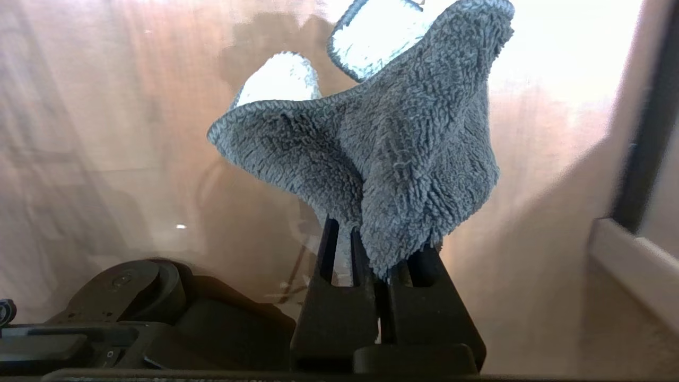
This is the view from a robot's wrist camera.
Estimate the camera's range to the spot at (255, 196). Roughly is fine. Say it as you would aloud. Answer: Four hundred ninety millimetres
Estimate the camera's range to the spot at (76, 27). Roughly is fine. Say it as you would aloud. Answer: Four hundred seven millimetres
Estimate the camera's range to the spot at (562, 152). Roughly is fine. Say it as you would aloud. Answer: Four hundred sixty-six millimetres
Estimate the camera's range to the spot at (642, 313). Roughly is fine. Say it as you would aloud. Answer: Five hundred seventy-seven millimetres
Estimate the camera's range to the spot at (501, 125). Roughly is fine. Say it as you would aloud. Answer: Four hundred fifty millimetres
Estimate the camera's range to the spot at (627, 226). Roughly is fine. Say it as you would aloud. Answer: Four hundred fifty-two millimetres
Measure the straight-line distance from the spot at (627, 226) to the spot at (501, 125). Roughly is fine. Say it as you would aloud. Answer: Two hundred eighteen millimetres
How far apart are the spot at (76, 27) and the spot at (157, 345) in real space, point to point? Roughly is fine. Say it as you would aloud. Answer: Three hundred eighty-two millimetres
